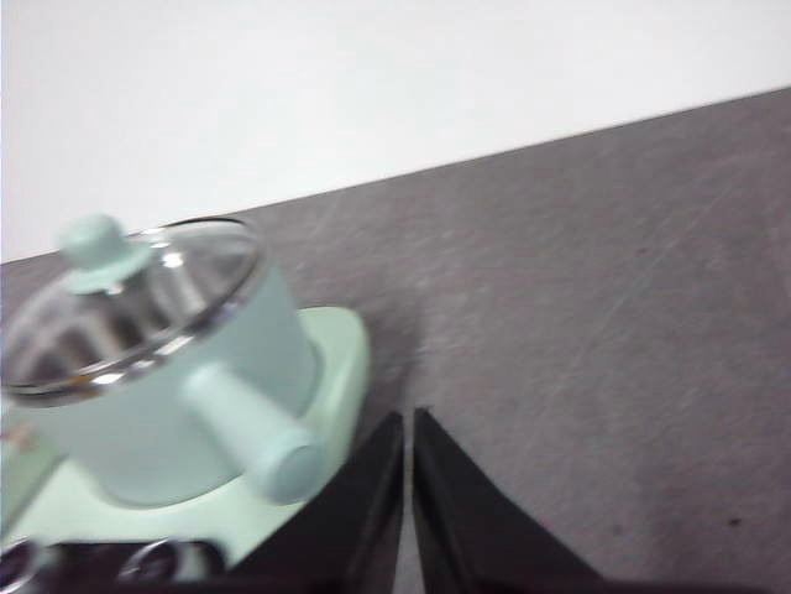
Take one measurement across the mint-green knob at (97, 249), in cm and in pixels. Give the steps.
Real span ~ 3.9 cm
Endpoints: (80, 219), (116, 283)
Apparent span = sqrt((116 - 80)**2 + (283 - 219)**2) = 73 px
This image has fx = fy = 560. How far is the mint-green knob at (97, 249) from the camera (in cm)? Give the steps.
Depth = focal length * real span / apparent span = 560 * 3.9 / 73 = 29.9 cm
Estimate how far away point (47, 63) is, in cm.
73.6
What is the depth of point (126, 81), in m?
0.73
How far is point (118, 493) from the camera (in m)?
0.30
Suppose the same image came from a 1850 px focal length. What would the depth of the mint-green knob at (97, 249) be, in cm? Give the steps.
Depth = focal length * real span / apparent span = 1850 * 3.9 / 73 = 98.8 cm
